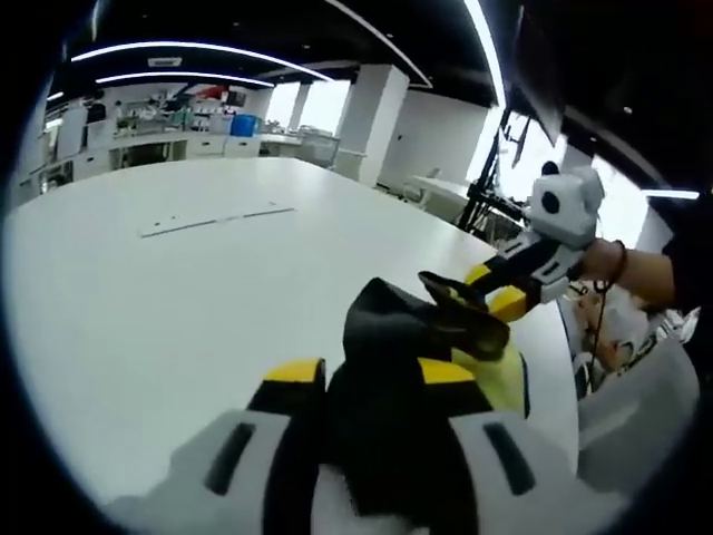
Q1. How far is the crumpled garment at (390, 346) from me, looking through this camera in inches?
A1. 4.6 in

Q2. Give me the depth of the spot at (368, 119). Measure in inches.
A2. 150.8 in

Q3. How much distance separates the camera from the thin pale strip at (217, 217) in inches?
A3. 12.7 in

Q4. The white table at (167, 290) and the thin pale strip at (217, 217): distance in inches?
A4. 7.4 in

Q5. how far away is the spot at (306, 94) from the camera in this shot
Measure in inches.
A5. 203.7 in

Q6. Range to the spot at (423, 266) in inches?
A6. 15.0 in

